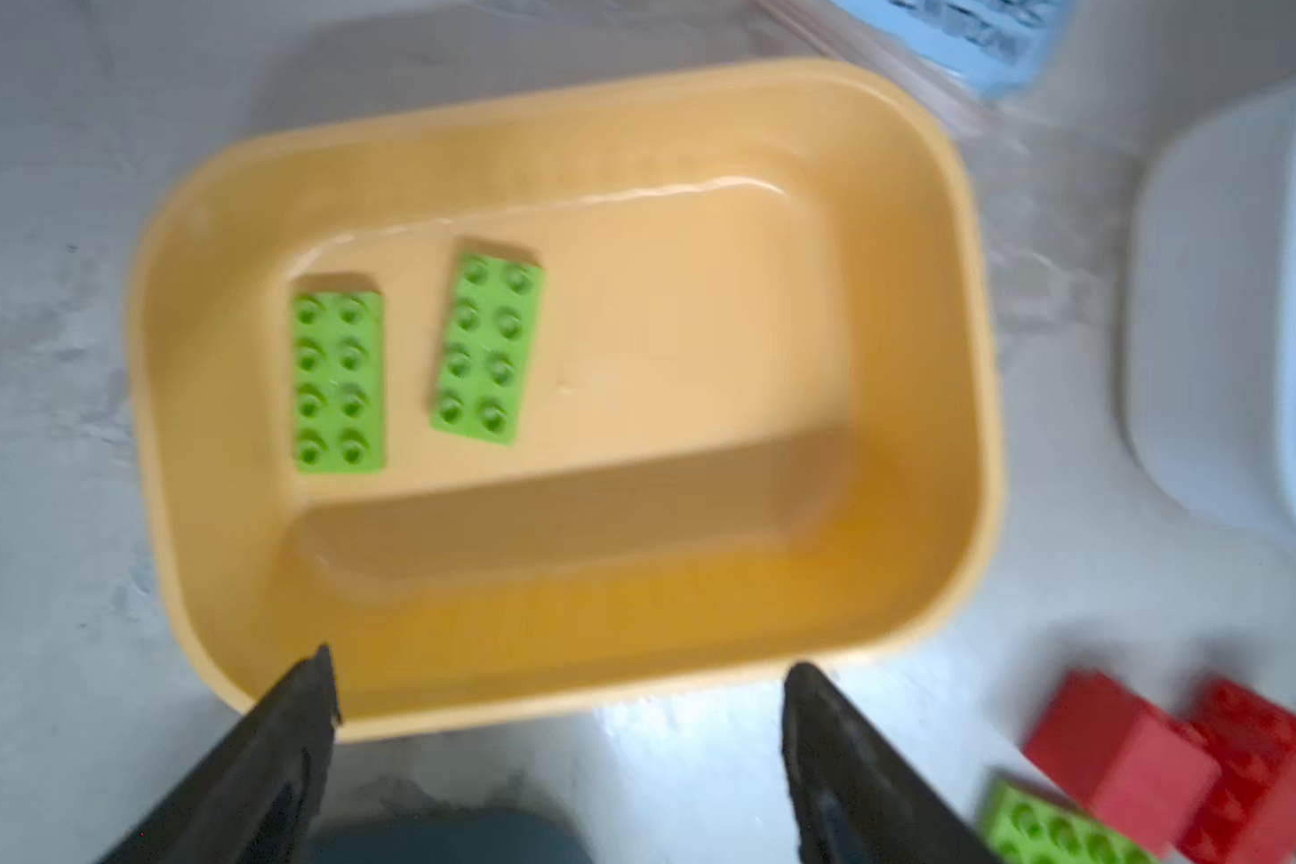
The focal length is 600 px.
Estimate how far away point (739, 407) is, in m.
0.235
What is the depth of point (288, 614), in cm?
20.5
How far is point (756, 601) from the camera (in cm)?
20.2
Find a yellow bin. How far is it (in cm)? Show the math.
Location: (940, 394)
Edge pixels: (140, 465), (992, 335)
Apparent span = √((992 - 140)² + (465 - 335)²) = 862 px
Actual span ≈ 24.8 cm
Distance = focal length · actual span / apparent span = 600 · 24.8 / 862 = 17.3 cm
